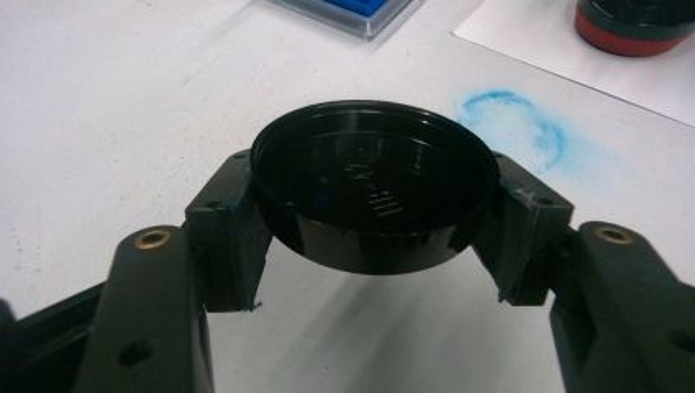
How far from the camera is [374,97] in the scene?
0.176m

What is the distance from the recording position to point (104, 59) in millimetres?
213

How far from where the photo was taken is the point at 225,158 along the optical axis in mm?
167

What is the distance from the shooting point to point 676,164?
144 mm

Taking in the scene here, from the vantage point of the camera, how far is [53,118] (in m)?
0.192

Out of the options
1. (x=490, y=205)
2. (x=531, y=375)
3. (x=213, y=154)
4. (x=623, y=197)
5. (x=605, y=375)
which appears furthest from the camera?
(x=213, y=154)

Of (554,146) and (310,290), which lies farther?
(554,146)

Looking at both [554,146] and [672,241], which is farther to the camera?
[554,146]

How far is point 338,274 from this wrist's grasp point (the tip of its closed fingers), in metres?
0.044

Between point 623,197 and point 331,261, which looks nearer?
point 331,261

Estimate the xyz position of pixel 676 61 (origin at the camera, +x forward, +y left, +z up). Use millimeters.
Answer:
(169, -157, 65)

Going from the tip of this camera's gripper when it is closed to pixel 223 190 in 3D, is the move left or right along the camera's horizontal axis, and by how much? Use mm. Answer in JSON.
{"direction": "left", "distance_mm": 32}

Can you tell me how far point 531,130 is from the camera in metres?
0.158

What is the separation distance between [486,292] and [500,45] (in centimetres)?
13.2

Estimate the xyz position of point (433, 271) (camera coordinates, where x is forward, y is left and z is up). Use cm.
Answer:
(13.2, -3.2, -2.8)

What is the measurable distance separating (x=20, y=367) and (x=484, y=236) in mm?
95

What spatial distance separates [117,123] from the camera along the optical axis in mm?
185

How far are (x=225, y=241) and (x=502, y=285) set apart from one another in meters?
0.063

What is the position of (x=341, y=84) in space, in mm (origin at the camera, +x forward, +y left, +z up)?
(183, 3, 58)

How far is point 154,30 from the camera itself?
0.730ft

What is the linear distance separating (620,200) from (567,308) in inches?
3.79

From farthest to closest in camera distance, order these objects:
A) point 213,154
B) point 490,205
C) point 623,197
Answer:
point 213,154 → point 623,197 → point 490,205

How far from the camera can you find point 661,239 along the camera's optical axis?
0.130m

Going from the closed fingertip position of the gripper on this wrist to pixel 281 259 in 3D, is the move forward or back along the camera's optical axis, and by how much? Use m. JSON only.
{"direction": "forward", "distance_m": 0.032}

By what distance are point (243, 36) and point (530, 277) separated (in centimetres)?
20.3

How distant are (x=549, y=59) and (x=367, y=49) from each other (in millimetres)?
93

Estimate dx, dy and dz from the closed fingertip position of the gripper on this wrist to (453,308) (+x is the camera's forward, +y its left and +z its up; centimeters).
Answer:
(1.7, -3.2, -4.4)
